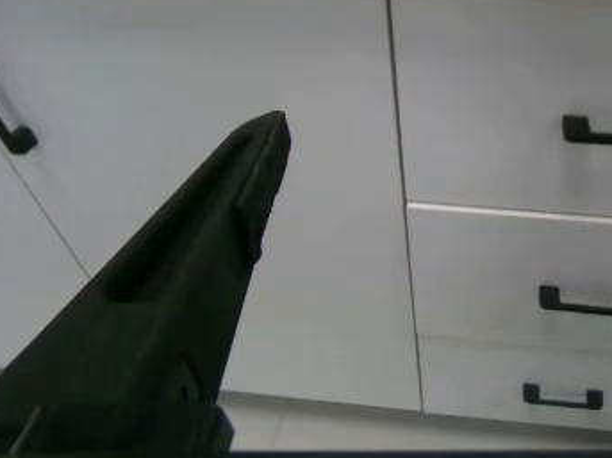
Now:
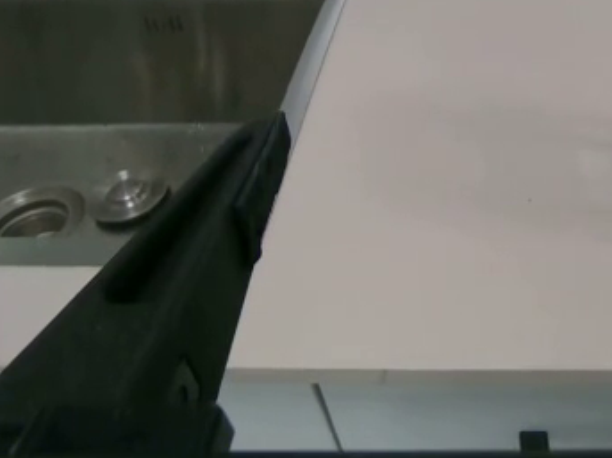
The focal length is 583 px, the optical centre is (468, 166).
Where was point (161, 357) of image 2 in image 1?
on the gripper
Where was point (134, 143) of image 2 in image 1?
out of view
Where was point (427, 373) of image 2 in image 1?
out of view
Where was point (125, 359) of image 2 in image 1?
on the gripper
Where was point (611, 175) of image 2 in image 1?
out of view
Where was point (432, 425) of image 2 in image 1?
[485, 76]
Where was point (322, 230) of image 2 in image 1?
out of view
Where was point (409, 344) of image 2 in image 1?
out of view
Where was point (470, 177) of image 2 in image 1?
out of view
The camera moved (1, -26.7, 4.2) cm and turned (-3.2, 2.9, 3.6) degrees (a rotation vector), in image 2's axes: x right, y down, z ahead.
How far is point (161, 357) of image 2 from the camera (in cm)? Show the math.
In image 1: it moves with the camera, so can't triangulate
Depth ≈ 7.4 cm
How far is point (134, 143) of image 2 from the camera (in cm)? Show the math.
In image 1: out of view, so can't triangulate
Depth ≈ 70.5 cm
